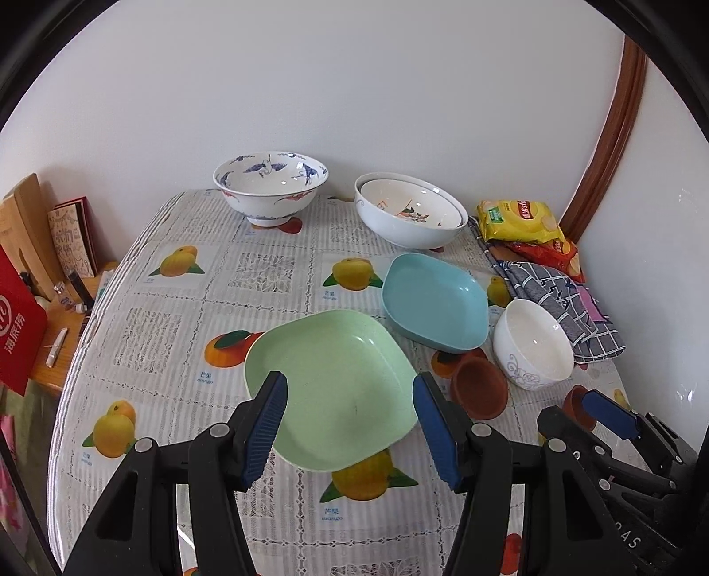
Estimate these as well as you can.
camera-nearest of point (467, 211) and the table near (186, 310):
the table near (186, 310)
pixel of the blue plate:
(437, 301)
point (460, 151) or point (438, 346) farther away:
point (460, 151)
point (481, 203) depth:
0.502m
